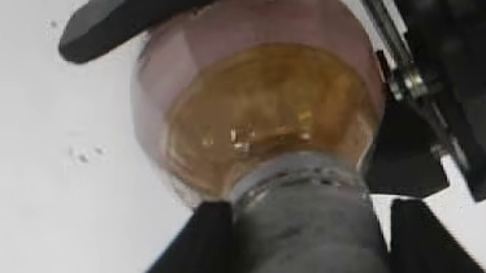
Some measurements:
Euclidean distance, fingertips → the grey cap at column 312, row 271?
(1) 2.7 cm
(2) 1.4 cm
(2)
